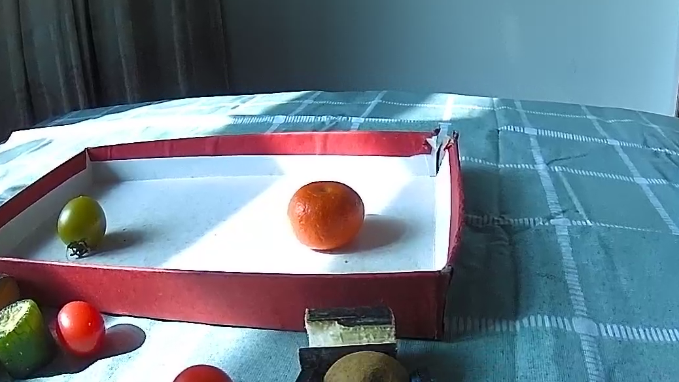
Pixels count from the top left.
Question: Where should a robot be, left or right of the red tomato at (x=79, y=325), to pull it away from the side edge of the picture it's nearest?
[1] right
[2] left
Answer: 1

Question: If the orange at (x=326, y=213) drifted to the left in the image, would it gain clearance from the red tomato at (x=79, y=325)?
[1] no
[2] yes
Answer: 1

